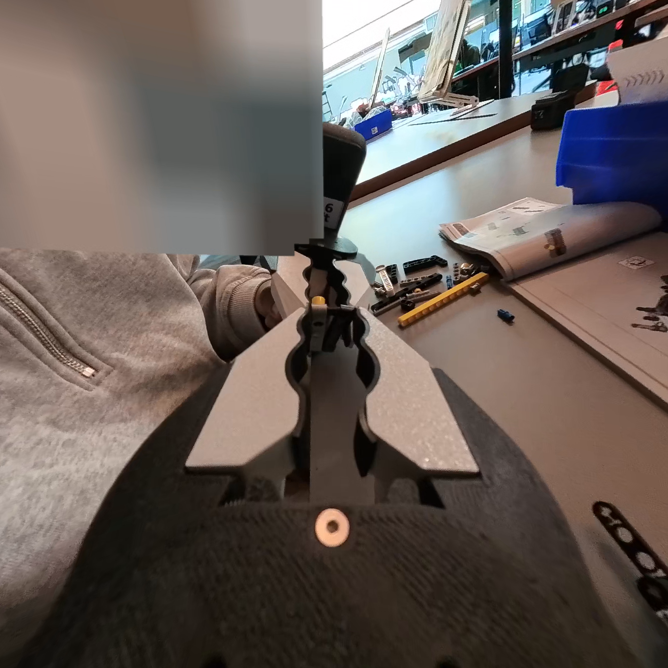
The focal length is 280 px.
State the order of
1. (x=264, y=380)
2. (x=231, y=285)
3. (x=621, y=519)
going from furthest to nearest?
1. (x=231, y=285)
2. (x=621, y=519)
3. (x=264, y=380)

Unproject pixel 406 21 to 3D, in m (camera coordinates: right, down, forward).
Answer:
(1.169, -5.018, 4.494)

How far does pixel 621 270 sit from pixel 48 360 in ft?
1.367

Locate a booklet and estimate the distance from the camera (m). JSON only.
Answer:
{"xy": [542, 235], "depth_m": 0.266}

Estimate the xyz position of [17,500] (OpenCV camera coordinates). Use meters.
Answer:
(-0.141, 0.074, 0.124)

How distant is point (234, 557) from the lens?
0.151 feet

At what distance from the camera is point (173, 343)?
0.812 ft

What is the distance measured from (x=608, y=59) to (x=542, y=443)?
305 mm

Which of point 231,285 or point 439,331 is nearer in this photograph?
point 439,331

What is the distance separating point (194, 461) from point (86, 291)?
0.700 ft

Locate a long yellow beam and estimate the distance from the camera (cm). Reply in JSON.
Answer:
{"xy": [443, 299], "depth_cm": 27.8}

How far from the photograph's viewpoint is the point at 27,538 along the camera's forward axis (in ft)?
0.388

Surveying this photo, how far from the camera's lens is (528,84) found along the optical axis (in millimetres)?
3331

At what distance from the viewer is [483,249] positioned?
0.960 ft

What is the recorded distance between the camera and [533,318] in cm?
22.6

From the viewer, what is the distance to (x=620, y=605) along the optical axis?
0.105 meters

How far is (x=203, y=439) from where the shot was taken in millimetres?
69

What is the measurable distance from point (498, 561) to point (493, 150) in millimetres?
822

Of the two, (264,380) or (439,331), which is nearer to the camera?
(264,380)
